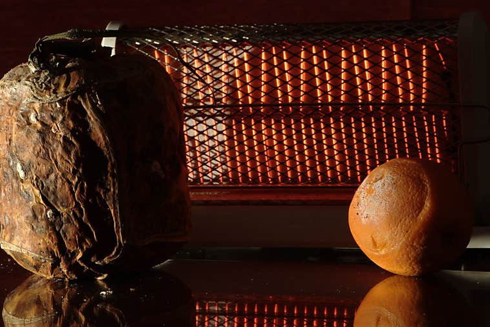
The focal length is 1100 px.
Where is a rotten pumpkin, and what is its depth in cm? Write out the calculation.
Position in the image: (89, 161)
Opposite edges: (73, 41), (104, 275)
Size in the image = √((104 − 73)² + (275 − 41)²) = 236 px
True size ≈ 14.3 cm
Depth = focal length × true size ÷ size in the image = 1100 × 14.3 ÷ 236 = 66.7 cm
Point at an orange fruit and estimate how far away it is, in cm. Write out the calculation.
Position in the image: (411, 216)
Opposite edges: (349, 207), (472, 226)
Size in the image = √((472 − 349)² + (226 − 207)²) = 124 px
True size ≈ 7.4 cm
Depth = focal length × true size ÷ size in the image = 1100 × 7.4 ÷ 124 = 65.6 cm
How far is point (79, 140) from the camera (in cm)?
65.3
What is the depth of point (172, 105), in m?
0.696
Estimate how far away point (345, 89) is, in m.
0.752
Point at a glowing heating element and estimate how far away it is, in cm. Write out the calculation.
Position in the image: (313, 102)
Opposite edges: (184, 107), (457, 99)
Size in the image = √((457 − 184)² + (107 − 99)²) = 273 px
True size ≈ 18.9 cm
Depth = focal length × true size ÷ size in the image = 1100 × 18.9 ÷ 273 = 76.2 cm
